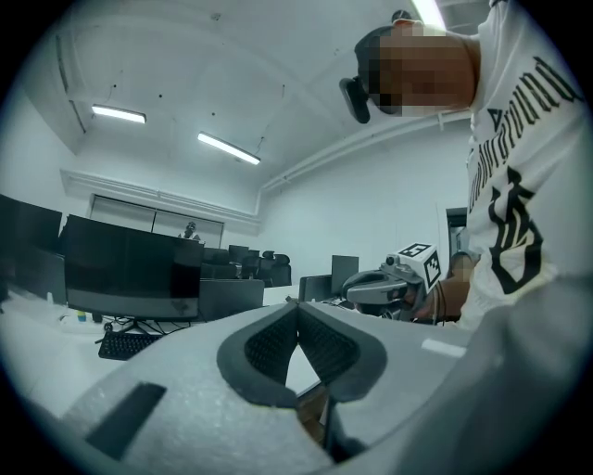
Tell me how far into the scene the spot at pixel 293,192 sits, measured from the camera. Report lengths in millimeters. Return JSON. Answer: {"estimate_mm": 3289}
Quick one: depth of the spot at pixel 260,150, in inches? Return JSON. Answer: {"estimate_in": 111.3}
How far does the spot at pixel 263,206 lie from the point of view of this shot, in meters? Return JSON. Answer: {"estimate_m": 4.281}
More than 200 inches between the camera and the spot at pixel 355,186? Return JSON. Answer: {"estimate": false}
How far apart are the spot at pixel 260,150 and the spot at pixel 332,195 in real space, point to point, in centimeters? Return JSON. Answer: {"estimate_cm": 191.8}
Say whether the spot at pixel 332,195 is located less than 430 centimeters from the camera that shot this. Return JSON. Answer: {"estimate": true}
